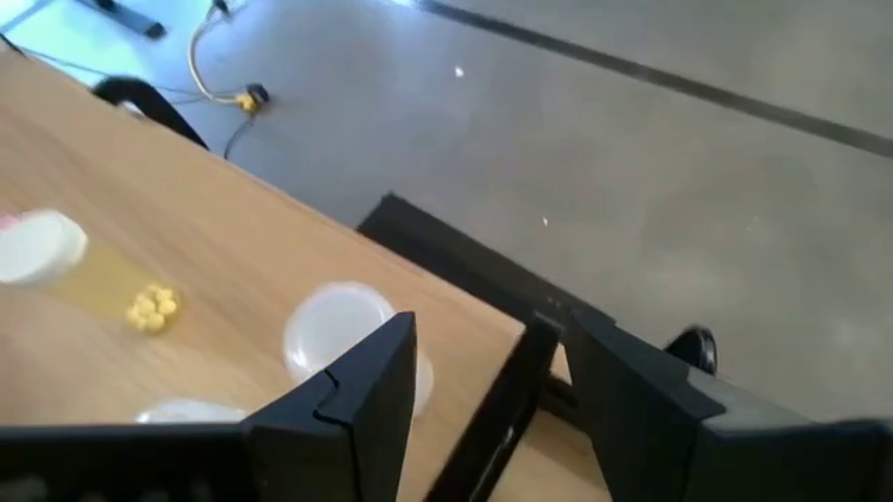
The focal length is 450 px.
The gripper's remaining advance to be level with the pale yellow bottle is 3.6cm.
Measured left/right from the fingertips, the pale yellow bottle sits 13.6cm left.
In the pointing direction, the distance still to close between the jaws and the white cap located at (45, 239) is 4.1cm.
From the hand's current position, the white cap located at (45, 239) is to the left.
